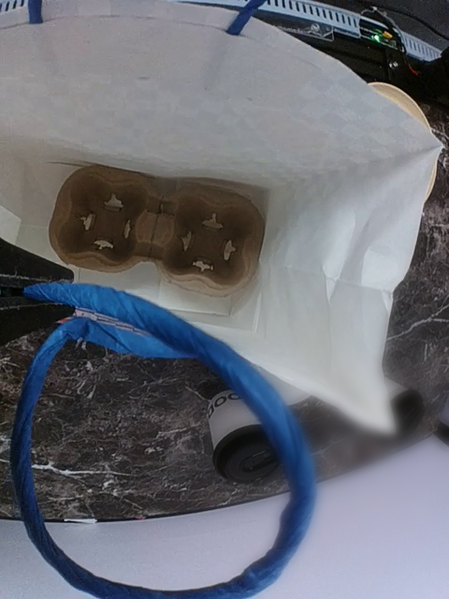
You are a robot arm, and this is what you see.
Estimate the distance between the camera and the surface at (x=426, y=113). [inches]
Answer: 16.1
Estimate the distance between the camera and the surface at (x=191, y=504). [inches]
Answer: 19.0
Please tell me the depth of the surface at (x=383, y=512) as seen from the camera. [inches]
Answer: 18.4
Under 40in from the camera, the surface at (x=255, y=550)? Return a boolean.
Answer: true
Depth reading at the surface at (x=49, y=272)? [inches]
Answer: 3.0
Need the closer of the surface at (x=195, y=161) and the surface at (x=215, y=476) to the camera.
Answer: surface at (x=195, y=161)
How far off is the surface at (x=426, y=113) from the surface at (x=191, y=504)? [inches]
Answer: 31.2
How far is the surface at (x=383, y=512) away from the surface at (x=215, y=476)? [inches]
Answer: 13.7
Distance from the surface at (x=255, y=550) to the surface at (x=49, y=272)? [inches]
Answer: 22.9
